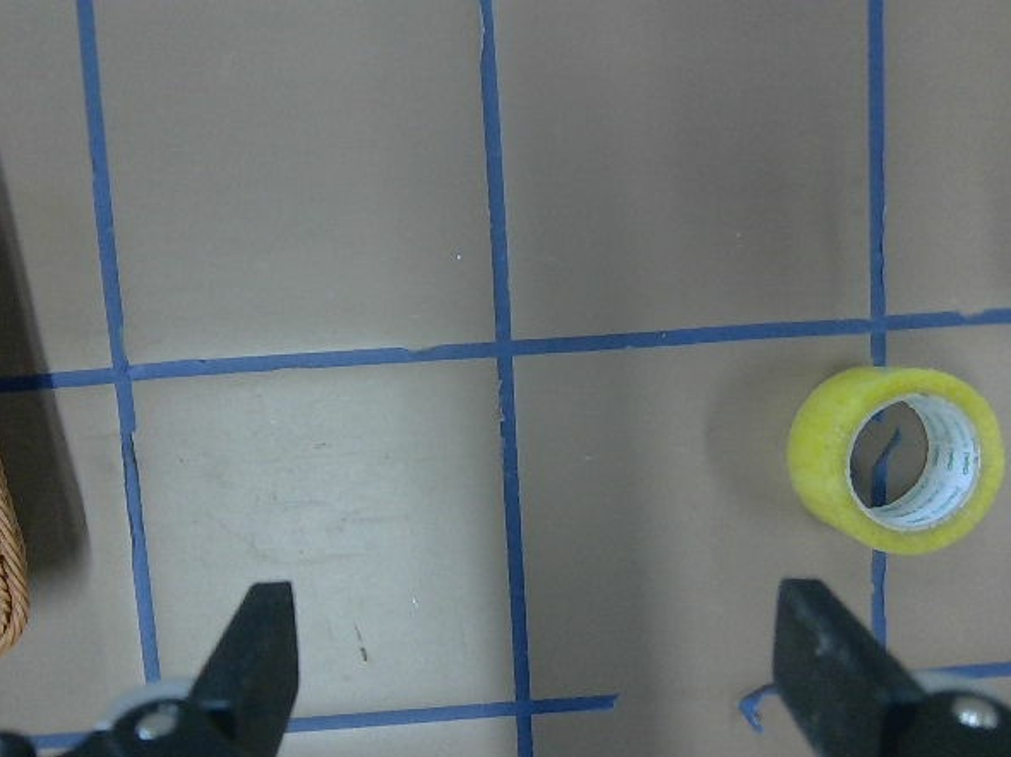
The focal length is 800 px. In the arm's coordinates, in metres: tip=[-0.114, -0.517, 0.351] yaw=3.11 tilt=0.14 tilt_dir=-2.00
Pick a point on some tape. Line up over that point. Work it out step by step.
Tape: at (951, 495)
Where the gripper would land: (478, 428)
Gap right in the picture: about 0.288 m
Gap up in the picture: about -0.045 m
Picture right, in the arm's axes = (cos(yaw), sin(yaw)) = (cos(3.11), sin(3.11)) = (-1.000, 0.032)
Picture up, in the arm's axes = (-sin(yaw), cos(yaw)) = (-0.032, -1.000)
Move = gap right * picture right + gap up * picture up = 0.288 * (-1.000, 0.032) + (-0.045) * (-0.032, -1.000) = (-0.287, 0.054) m
Goal = tip + move = (-0.114, -0.517) + (-0.287, 0.054) = (-0.401, -0.463) m
Distance to move = sqrt((-0.287)^2 + 0.054^2) = 0.292 m
Already lined up (within 0.02 m)? 0.292 >= 0.02, so no
